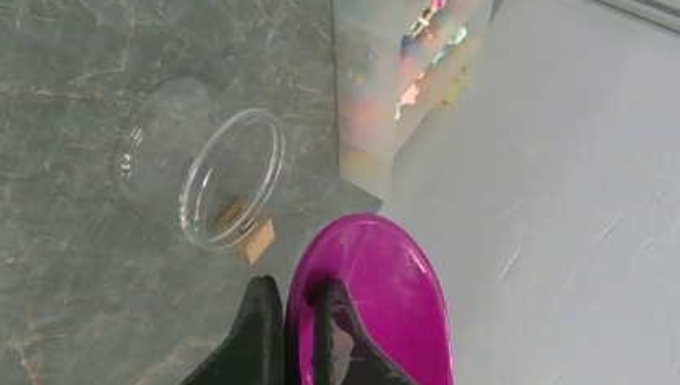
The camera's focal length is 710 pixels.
depth of pixel <364, 366>
[A] 0.10 m
[B] 0.03 m
[C] 0.07 m
[D] 0.05 m
-> [A]
depth of pixel <99, 102>
[A] 0.34 m
[B] 0.22 m
[C] 0.14 m
[D] 0.09 m
-> [A]
depth of pixel <579, 20>
[A] 0.92 m
[B] 6.78 m
[C] 3.49 m
[D] 1.79 m
-> [A]
depth of pixel <256, 185>
[A] 0.37 m
[B] 0.79 m
[C] 0.25 m
[D] 0.54 m
-> [D]
depth of pixel <266, 4>
[A] 0.43 m
[B] 0.80 m
-> [A]
depth of pixel <177, 264>
[A] 0.87 m
[B] 0.49 m
-> [B]
